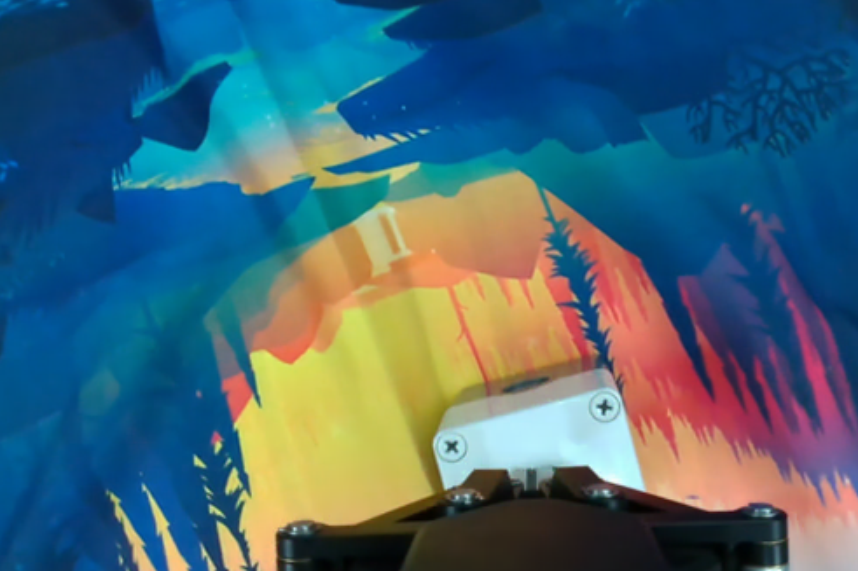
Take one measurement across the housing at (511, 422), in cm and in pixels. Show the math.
Physical size ~ 7.5 cm
Edges: (441, 422), (628, 424)
Size in the image = sqrt((628 - 441)**2 + (424 - 422)**2) = 187 px
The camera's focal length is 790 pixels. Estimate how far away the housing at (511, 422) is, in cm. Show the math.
Depth = focal length * physical size / size in the image = 790 * 7.5 / 187 = 31.7 cm
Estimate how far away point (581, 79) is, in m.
0.371
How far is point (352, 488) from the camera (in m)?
0.384
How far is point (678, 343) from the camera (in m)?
0.379
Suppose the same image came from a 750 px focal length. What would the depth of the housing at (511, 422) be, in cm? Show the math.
Depth = focal length * physical size / size in the image = 750 * 7.5 / 187 = 30.1 cm
